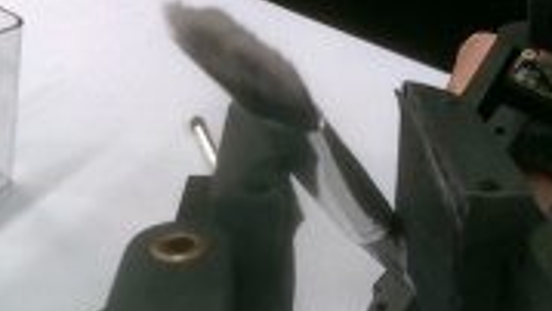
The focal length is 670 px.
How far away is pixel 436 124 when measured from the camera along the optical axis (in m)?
0.09

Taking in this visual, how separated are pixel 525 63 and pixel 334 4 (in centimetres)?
92.3

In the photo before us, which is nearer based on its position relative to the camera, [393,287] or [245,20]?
[393,287]

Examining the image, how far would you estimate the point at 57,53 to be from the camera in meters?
0.42

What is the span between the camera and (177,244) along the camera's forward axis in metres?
0.07

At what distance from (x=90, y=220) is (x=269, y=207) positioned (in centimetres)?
24.8

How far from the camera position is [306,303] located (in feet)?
0.99

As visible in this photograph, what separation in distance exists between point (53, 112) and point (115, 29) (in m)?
0.11

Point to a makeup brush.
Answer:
[251,78]

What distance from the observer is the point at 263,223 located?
79mm

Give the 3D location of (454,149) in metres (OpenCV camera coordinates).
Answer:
(0.023, -0.001, 0.086)

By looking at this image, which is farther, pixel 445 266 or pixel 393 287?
pixel 393 287

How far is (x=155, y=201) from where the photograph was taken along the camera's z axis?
332 millimetres

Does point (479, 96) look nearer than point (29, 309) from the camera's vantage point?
Yes

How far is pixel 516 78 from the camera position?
8.17 inches

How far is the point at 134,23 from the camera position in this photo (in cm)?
47.5

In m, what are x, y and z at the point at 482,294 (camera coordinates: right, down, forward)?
(0.024, 0.016, 0.079)

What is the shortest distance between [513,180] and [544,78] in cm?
14.1
